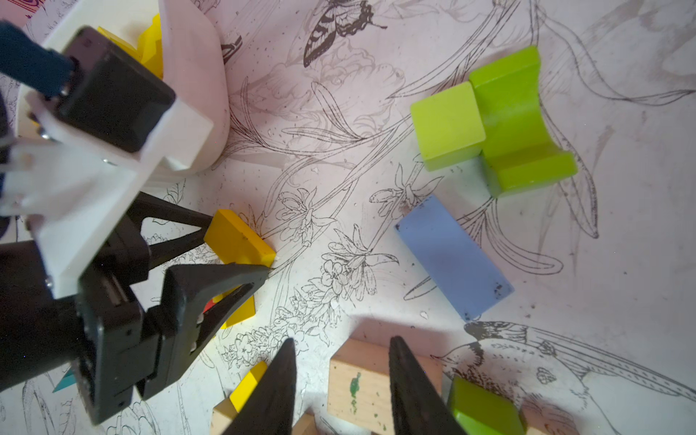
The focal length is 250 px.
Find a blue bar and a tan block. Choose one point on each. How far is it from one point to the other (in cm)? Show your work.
Blue bar: at (452, 256), depth ≈ 13.1 cm
Tan block: at (357, 380), depth ≈ 13.4 cm
Difference in the image plane ≈ 8.1 cm
Depth difference = 13.4 - 13.1 = 0.3 cm
Straight-line distance = √(difference in the image plane² + depth difference²) = √(8.1² + 0.3²) = 8.1 cm
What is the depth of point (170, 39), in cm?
16.0
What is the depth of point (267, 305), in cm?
19.6
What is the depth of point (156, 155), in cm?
10.5
